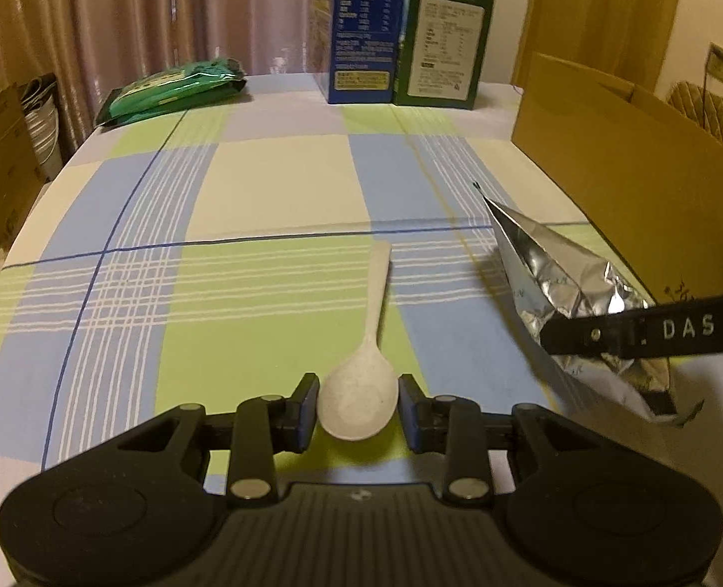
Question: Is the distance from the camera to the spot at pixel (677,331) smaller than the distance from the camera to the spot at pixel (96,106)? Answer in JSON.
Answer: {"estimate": true}

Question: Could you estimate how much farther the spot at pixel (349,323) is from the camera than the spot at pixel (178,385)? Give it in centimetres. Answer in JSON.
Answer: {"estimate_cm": 4.0}

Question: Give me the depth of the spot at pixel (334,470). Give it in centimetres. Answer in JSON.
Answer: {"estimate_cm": 16.1}

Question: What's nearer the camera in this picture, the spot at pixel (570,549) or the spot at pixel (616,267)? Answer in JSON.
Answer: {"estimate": "spot at pixel (570,549)"}

